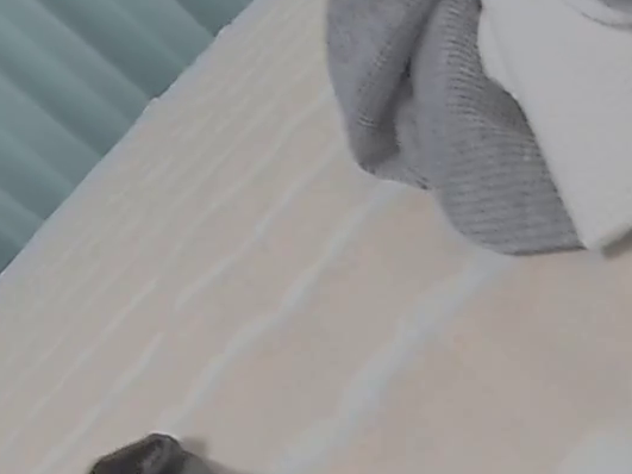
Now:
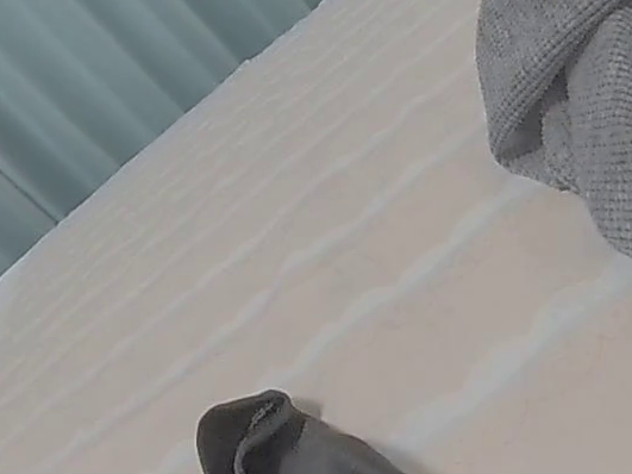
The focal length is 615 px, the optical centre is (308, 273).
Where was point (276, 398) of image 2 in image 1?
[161, 441]
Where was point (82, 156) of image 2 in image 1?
[10, 217]
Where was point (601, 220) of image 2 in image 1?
[453, 215]
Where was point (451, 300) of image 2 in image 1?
[326, 318]
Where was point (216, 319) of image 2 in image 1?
[123, 367]
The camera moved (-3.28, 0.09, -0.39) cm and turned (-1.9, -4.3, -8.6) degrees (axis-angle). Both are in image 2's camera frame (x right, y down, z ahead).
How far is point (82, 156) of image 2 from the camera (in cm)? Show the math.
Same point in image 1: (10, 217)
Lens distortion: too large to triangulate
Estimated depth ~ 138.4 cm
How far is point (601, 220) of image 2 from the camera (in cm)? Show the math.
Same point in image 1: (453, 215)
Lens distortion: too large to triangulate
Estimated depth ~ 19.0 cm
